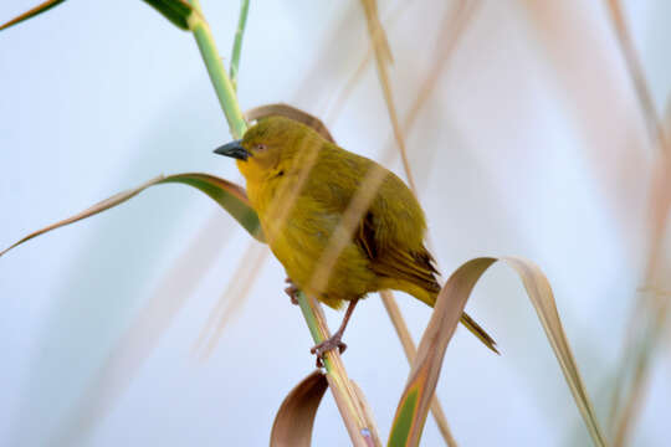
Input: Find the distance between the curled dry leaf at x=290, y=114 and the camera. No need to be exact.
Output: roughly 37 centimetres
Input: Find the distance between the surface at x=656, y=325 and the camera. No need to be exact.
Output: roughly 18 centimetres
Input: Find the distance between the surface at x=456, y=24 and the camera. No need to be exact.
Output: roughly 17 centimetres
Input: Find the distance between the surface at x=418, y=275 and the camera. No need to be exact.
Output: roughly 37 centimetres
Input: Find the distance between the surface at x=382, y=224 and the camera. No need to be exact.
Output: roughly 36 centimetres
